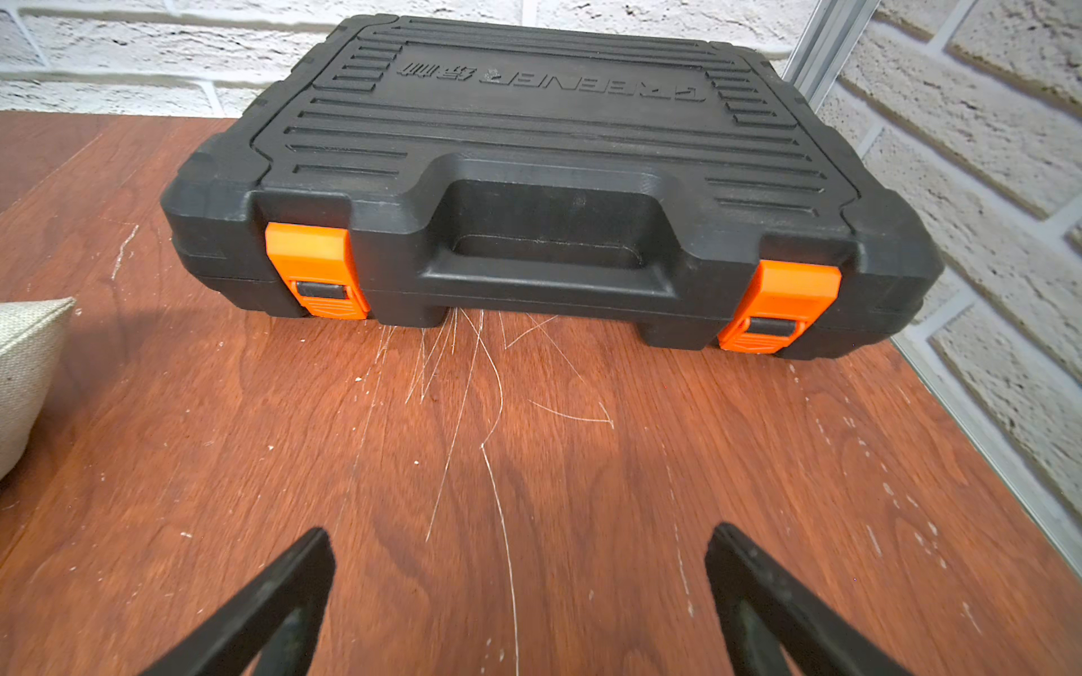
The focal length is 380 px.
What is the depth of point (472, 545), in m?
0.154
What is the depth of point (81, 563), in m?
0.143
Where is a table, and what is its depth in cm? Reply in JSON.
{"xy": [586, 468], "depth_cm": 17.6}
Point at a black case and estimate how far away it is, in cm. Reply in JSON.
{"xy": [527, 146], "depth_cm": 19.5}
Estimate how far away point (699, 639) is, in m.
0.140
